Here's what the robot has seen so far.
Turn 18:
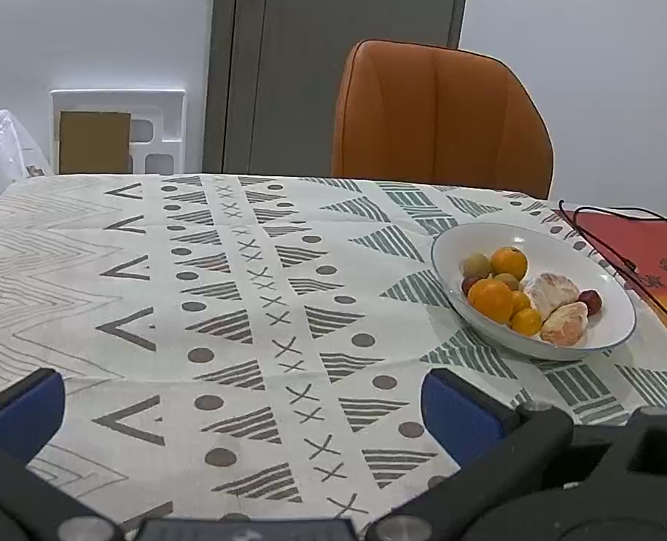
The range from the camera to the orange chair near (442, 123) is 97.2 cm.
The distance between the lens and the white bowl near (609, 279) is 49.5 cm.
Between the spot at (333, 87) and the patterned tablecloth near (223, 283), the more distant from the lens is the spot at (333, 87).
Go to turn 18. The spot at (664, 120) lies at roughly 100.7 cm from the camera.
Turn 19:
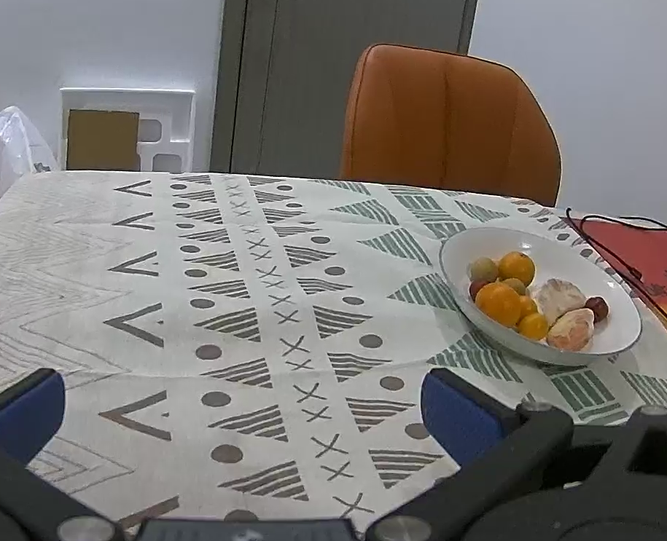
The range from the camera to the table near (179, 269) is 44.2 cm.
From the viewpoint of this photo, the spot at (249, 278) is 45.2 cm away.
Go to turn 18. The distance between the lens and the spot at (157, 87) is 164.5 cm.
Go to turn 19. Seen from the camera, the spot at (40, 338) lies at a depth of 33.3 cm.
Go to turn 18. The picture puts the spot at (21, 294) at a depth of 37.5 cm.
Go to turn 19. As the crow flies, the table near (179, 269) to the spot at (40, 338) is 14.0 cm.
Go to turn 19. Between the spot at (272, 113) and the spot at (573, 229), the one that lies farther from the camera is the spot at (272, 113).
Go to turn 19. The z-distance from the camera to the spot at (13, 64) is 146.6 cm.
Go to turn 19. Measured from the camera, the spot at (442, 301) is 47.5 cm away.
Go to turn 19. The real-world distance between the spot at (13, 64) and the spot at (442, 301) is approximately 166.4 cm.
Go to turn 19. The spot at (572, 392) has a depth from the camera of 40.0 cm.
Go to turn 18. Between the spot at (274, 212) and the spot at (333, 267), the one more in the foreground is the spot at (333, 267).
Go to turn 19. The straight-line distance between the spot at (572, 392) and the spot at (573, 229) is 31.9 cm.
